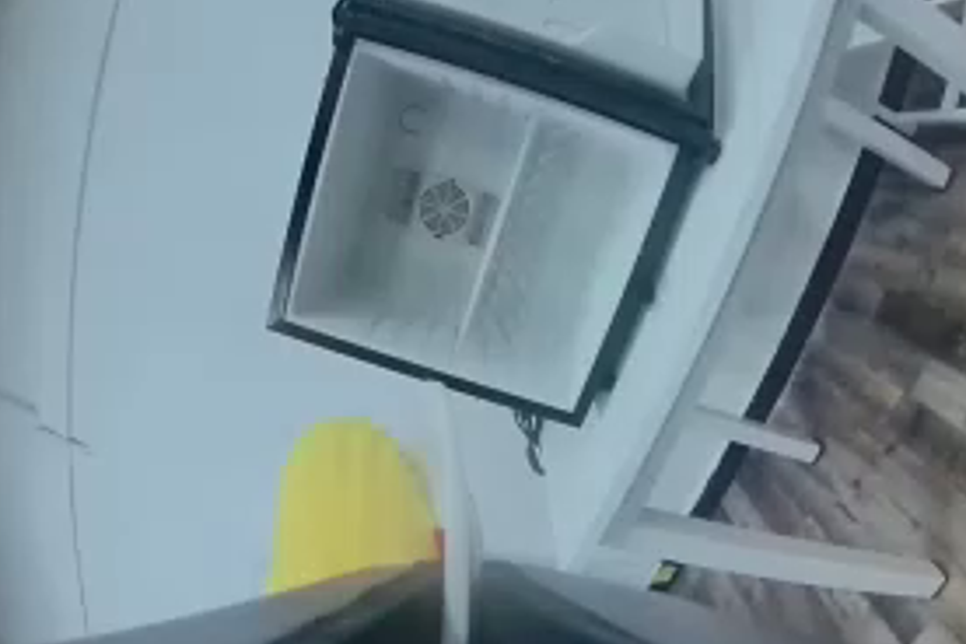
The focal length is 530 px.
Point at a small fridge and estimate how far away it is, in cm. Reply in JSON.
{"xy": [432, 159], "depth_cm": 82.9}
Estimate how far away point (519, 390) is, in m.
0.712
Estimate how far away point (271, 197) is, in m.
1.317
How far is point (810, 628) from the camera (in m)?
0.954
